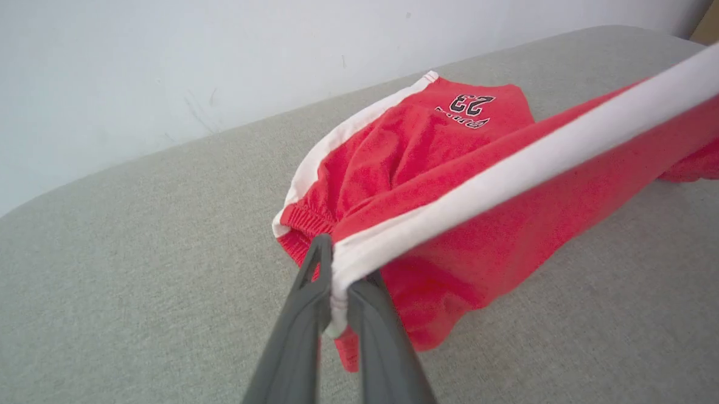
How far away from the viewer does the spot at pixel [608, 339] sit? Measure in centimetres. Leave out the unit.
17
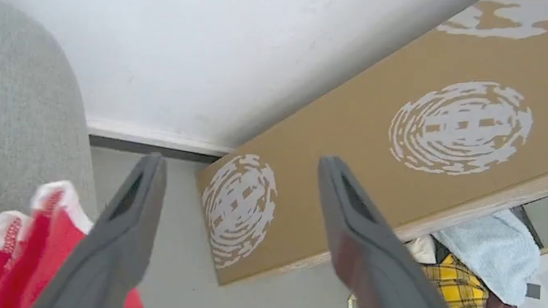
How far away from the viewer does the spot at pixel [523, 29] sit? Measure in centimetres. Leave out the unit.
48
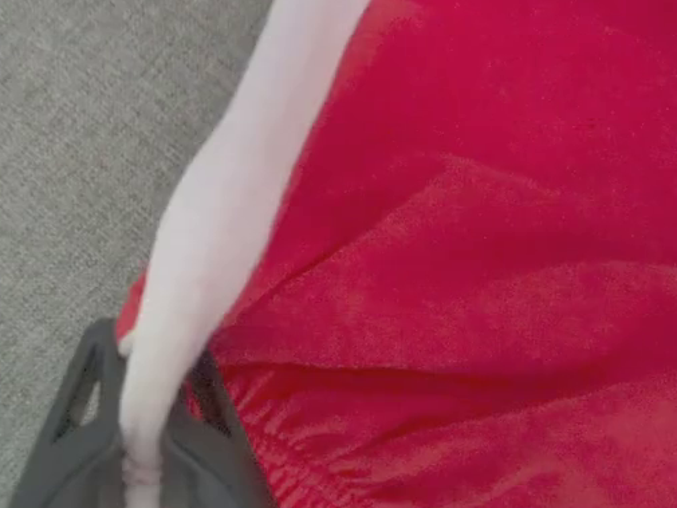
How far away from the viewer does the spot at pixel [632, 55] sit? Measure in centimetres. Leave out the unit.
15
